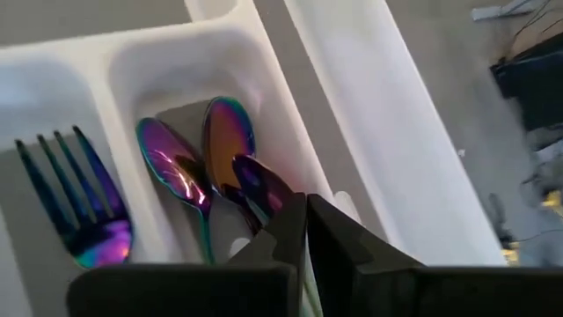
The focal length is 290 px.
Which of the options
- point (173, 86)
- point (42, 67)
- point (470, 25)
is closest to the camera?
point (42, 67)

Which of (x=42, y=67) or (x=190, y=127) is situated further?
(x=190, y=127)

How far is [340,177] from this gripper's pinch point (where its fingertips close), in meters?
0.050

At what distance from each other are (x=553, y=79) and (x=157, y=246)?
224.7cm

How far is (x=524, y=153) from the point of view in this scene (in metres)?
1.743

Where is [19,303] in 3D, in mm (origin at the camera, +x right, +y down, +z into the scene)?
(-91, 51, 99)

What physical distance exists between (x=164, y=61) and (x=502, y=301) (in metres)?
0.126

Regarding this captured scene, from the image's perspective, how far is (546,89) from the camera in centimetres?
165.4

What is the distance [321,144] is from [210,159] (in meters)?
0.062

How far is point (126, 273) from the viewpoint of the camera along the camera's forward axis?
34mm

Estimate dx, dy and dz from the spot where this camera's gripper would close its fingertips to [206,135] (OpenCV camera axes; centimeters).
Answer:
(-4.1, -2.8, 1.1)

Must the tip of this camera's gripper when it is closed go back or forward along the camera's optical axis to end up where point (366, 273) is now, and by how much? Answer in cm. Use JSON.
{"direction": "back", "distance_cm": 5.5}

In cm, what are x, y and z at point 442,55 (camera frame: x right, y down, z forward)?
(96.7, -61.1, 168.8)

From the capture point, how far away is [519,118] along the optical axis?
5.896ft

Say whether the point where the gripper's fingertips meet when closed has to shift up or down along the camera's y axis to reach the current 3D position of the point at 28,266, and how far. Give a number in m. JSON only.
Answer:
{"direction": "down", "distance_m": 0.020}

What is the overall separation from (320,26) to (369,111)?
56 mm

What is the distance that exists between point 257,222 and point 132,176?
2.11 inches

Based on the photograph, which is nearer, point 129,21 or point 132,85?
point 132,85

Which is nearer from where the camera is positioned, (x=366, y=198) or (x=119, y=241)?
(x=119, y=241)

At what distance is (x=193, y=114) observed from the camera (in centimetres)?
13.3

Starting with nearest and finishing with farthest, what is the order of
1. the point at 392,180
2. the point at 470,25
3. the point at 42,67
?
the point at 42,67
the point at 392,180
the point at 470,25

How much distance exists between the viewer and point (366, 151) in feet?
0.516

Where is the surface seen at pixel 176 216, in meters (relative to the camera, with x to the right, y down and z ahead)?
(-0.044, 0.025, 0.122)

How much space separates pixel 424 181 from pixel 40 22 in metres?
0.187

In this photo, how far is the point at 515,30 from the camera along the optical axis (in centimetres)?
198.2

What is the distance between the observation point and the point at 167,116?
129 mm

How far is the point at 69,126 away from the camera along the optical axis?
0.356ft
